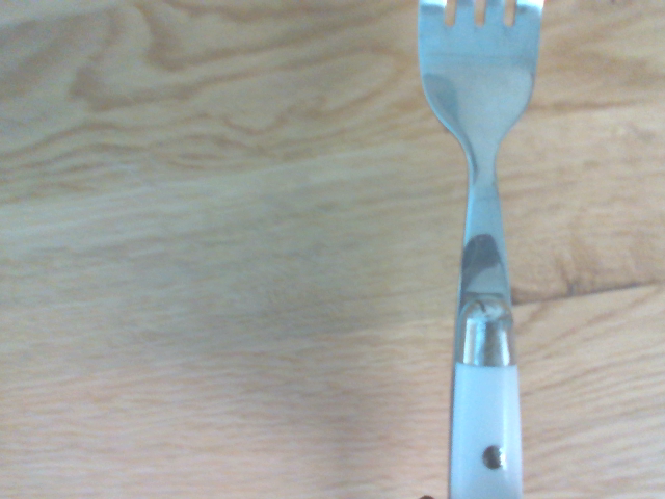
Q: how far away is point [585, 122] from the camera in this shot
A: 185 mm
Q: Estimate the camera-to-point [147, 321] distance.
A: 184 mm
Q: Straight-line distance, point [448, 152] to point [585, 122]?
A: 41 mm
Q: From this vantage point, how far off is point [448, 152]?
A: 184 mm
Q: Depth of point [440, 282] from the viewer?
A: 184 mm
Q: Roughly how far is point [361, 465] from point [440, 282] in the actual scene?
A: 57 mm
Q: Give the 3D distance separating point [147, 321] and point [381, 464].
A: 79 mm
